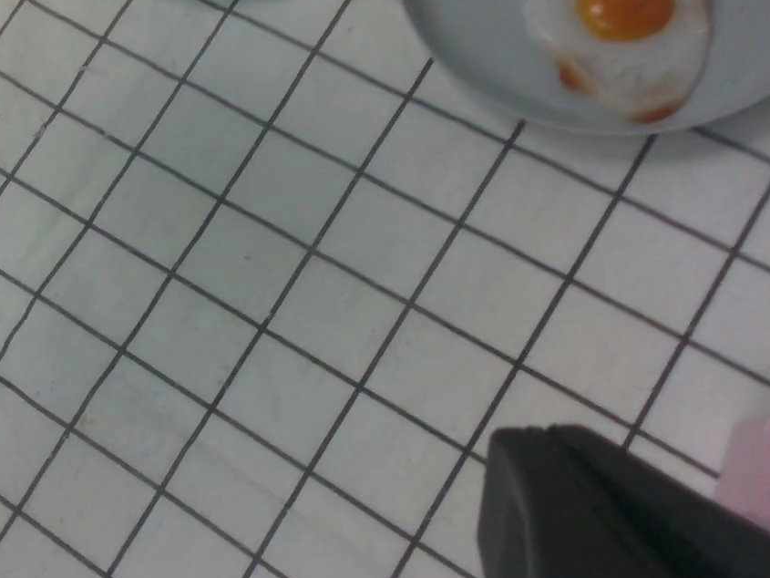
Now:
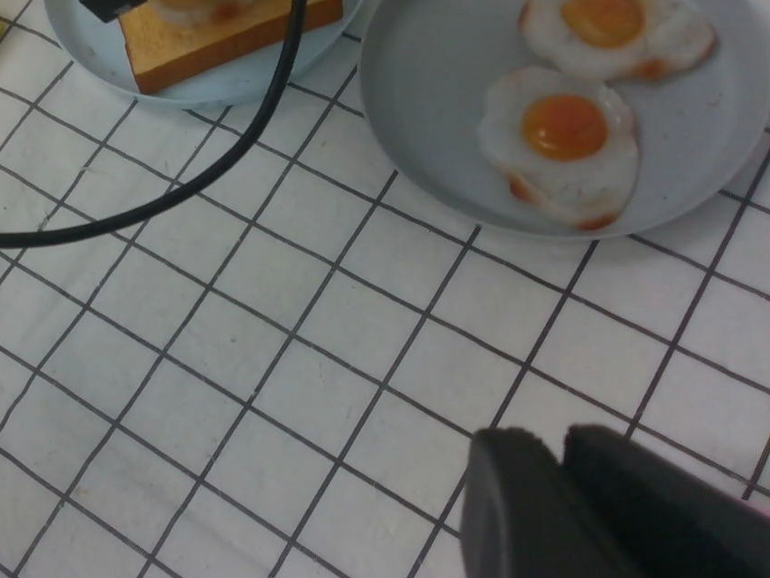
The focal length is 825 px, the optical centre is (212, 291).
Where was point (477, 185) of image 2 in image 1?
[521, 75]
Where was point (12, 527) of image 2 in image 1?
[15, 459]
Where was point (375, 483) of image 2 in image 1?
[403, 410]
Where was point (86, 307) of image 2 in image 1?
[88, 225]
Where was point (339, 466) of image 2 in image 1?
[360, 391]
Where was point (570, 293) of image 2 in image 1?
[622, 196]
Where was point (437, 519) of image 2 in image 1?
[465, 446]
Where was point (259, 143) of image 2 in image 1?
[276, 32]
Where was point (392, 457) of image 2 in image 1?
[421, 381]
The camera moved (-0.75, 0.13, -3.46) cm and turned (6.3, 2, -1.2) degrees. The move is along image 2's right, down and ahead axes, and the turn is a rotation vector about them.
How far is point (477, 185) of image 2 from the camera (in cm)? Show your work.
In image 1: (521, 75)
Lens distortion: small
Without the rotation = (521, 75) rotated by (-6.3, -2, 1.2) degrees = (486, 178)
Parallax in x = 486 - 477 = 9 px, too small to triangulate
Depth by eye ~ 40.1 cm
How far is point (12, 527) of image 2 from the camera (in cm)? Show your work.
In image 1: (15, 459)
Lens distortion: small
Without the rotation = (15, 459) rotated by (-6.3, -2, 1.2) degrees = (-27, 553)
Parallax in x = -27 - 12 = -39 px
Pixels from centre = -27 - 212 = -239 px
Depth = (focal length * move right - pixels from centre * move ahead) / parallax = (825 * (-0.75) - (-239) * (-3.46)) / (-39) = (-618.75 - 826.94) / (-39) = -1445.69 / (-39) = 37.1 cm
